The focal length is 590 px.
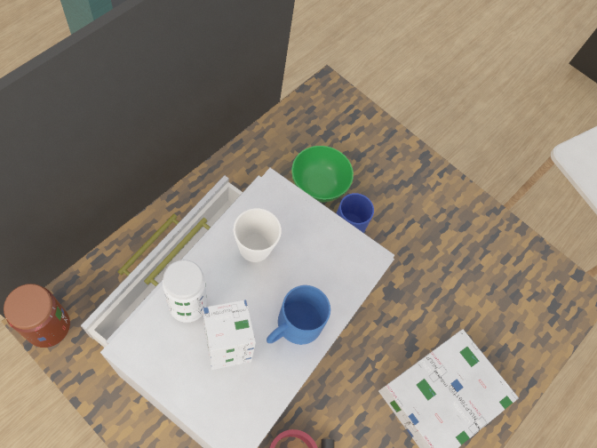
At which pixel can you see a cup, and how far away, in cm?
[257, 234], 105.8 cm

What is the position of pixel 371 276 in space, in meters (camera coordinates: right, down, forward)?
(0.131, 0.094, 1.054)

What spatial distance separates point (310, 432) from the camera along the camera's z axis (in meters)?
1.117

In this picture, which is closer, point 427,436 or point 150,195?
point 427,436

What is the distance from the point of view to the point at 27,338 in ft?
3.470

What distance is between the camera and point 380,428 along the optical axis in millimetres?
1137

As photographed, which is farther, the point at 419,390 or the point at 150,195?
the point at 150,195

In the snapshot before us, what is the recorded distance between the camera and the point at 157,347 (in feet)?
3.127

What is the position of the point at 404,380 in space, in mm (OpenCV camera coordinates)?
(201, 298, 1123)

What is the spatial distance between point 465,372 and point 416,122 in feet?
5.346

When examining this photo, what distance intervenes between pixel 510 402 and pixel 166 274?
2.310 ft

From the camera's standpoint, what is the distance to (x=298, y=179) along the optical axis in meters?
1.336

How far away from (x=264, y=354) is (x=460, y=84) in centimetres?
209.2

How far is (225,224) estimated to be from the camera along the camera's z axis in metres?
1.063

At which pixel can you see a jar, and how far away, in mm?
(36, 316), 1008 mm

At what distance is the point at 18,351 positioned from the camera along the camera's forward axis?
1968 millimetres

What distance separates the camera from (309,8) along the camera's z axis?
280.5cm

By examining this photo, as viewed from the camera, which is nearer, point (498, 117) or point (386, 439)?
point (386, 439)

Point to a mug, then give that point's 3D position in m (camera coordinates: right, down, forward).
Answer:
[302, 315], at (0.007, 0.156, 1.003)

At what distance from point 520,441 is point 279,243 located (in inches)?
57.39
